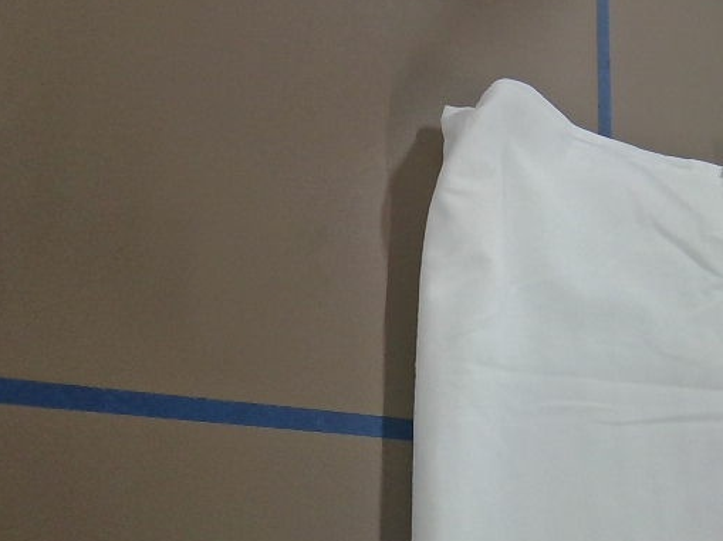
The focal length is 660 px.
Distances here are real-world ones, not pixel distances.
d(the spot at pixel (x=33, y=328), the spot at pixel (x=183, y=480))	8.8 centimetres
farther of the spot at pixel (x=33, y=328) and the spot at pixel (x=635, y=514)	the spot at pixel (x=635, y=514)
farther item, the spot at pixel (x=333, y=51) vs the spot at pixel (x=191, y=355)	the spot at pixel (x=333, y=51)
